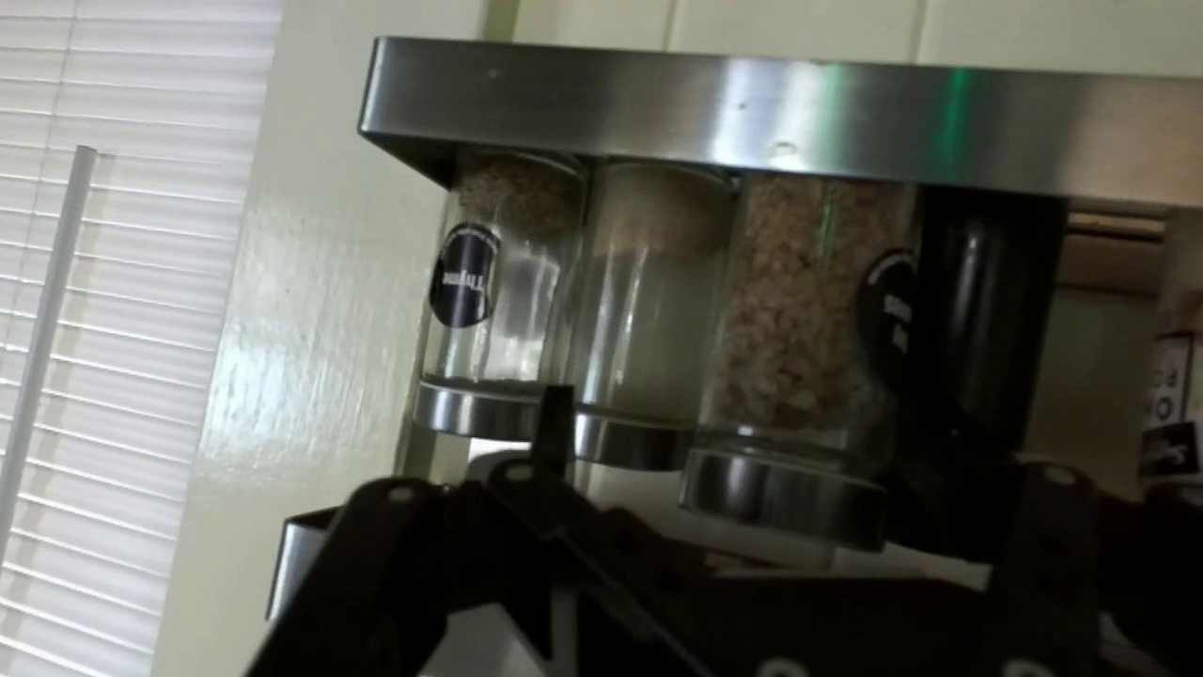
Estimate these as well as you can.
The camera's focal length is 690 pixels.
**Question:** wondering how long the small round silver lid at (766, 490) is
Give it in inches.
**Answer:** Approximately 1.7 inches.

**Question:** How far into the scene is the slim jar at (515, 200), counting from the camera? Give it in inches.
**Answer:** About 8.4 inches from the camera.

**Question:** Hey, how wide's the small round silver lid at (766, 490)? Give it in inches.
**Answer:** 0.6 inches

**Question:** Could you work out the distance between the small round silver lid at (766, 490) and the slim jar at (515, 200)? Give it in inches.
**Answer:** My estimate is 4.7 inches.

